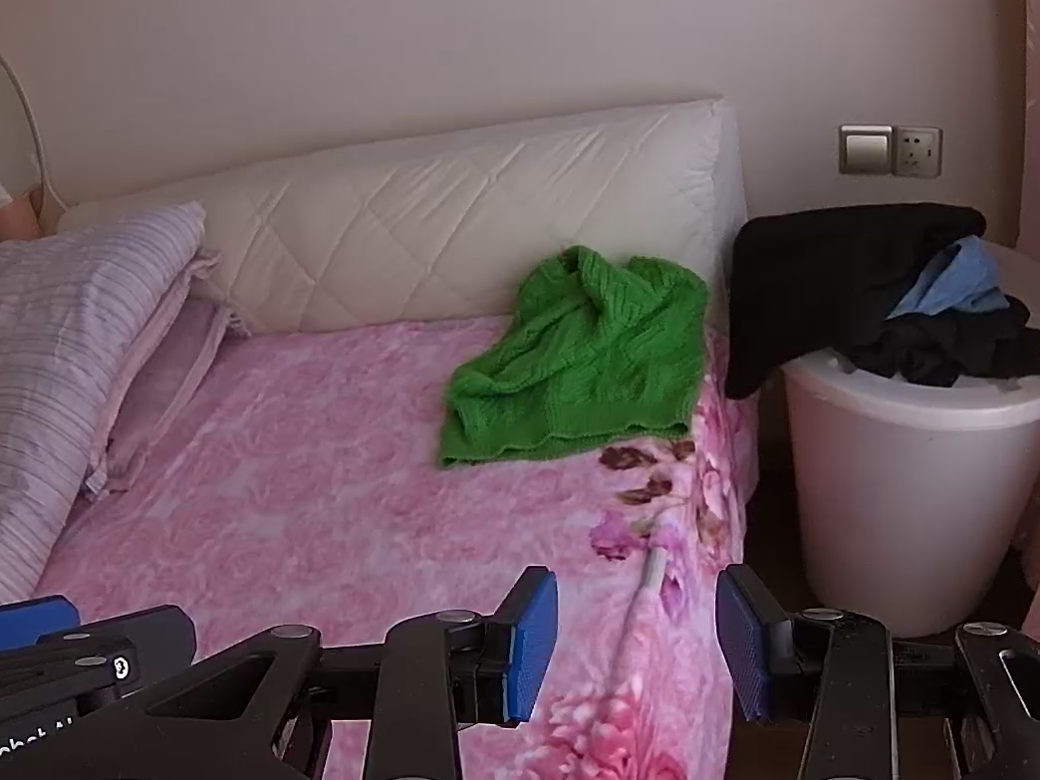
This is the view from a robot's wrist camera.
Moving the green knitted garment at (599, 359) horizontally to reach the pink bed cover at (294, 494): right or left?
Answer:
left
Is the width of the green knitted garment at (599, 359) under 60 centimetres?
Answer:
Yes.
Does the pink bed cover at (294, 494) need to move down or up in the image so that it reaches the green knitted garment at (599, 359)?
Answer:
up
